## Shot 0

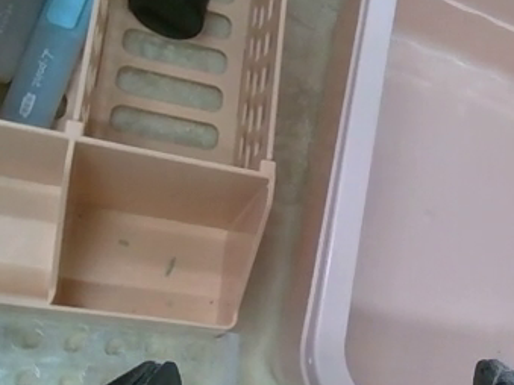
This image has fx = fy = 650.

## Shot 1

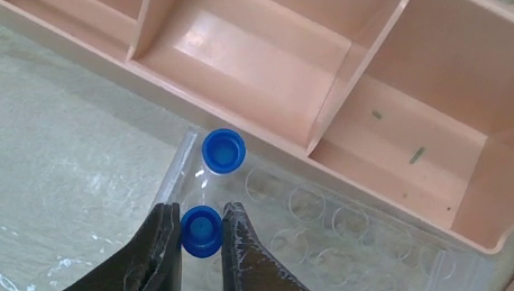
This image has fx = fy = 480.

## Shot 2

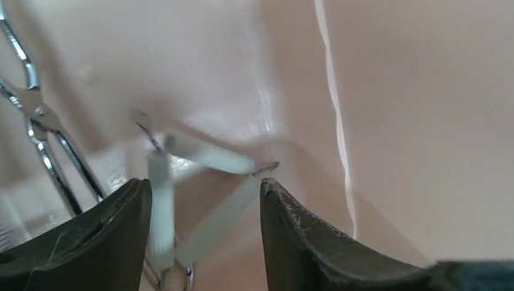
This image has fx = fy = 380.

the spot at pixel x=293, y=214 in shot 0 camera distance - 38.3 centimetres.
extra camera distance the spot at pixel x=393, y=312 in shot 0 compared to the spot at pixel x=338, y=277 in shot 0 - 15.2 centimetres.
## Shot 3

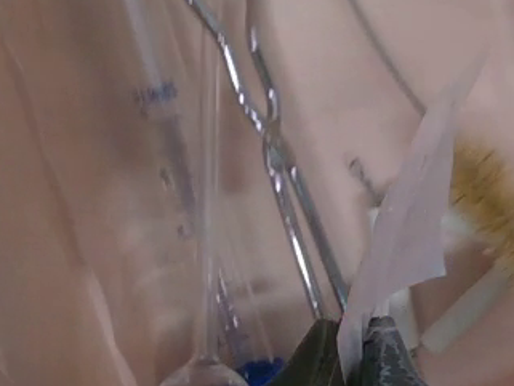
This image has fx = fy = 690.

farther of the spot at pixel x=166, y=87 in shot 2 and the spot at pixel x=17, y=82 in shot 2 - The spot at pixel x=166, y=87 in shot 2.
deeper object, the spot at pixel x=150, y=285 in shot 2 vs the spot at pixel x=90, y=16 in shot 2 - The spot at pixel x=150, y=285 in shot 2.
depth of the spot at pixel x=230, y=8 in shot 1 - 20.9 centimetres.
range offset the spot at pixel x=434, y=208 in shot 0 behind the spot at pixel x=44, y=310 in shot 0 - 10.2 centimetres.
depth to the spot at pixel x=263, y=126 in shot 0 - 31.4 centimetres.
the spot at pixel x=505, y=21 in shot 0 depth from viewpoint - 41.1 centimetres.
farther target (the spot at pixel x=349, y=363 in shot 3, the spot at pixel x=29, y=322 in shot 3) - The spot at pixel x=29, y=322 in shot 3.
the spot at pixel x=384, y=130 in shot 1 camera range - 23.4 centimetres.
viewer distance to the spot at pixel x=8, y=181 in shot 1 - 21.3 centimetres.
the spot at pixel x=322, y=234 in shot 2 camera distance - 9.3 centimetres.
